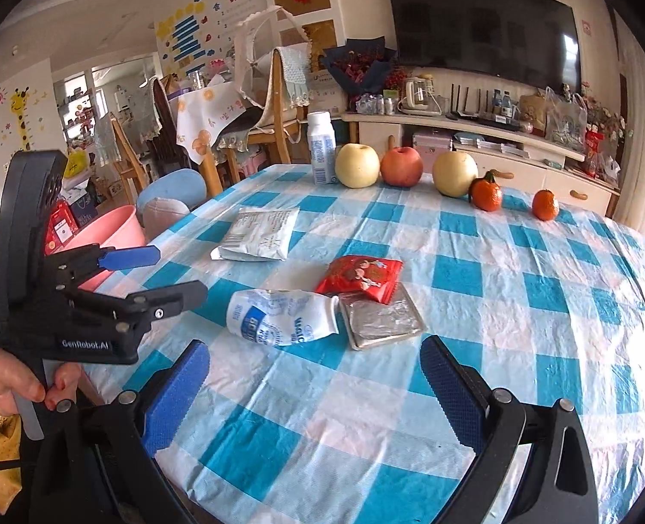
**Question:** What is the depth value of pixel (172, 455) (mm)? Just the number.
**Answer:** 129

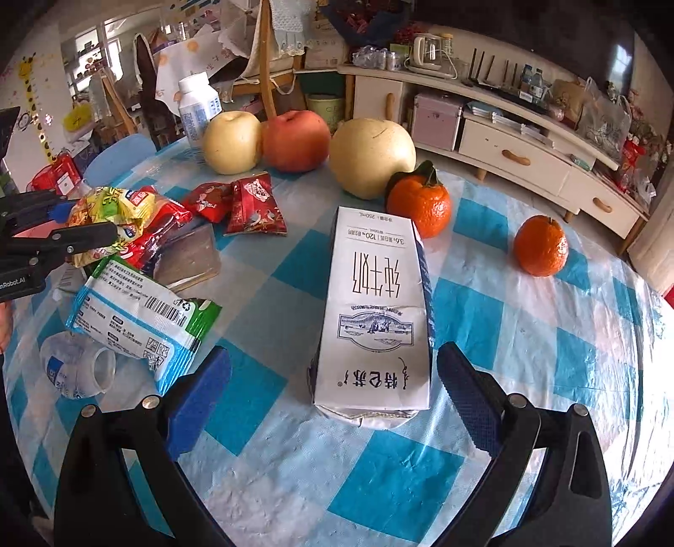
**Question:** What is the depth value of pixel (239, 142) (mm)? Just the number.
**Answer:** 241

